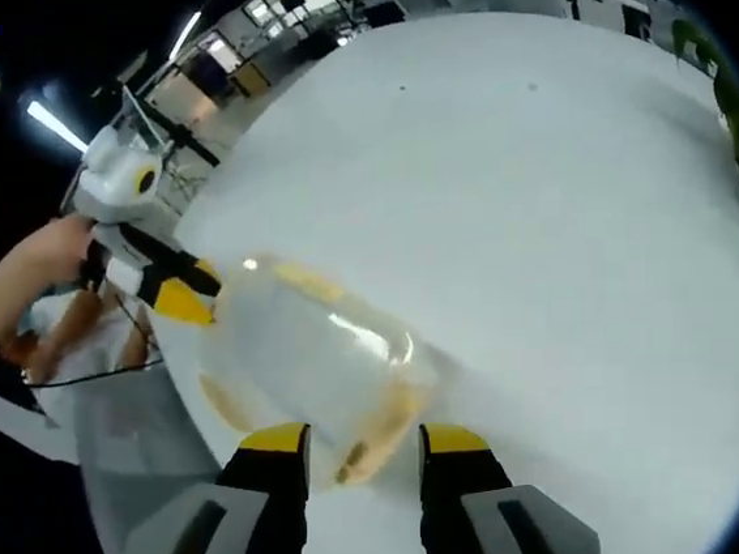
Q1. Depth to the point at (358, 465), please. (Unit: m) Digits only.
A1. 0.117

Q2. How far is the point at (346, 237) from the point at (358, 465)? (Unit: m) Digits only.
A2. 0.217

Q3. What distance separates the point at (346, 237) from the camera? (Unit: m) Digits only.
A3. 0.284

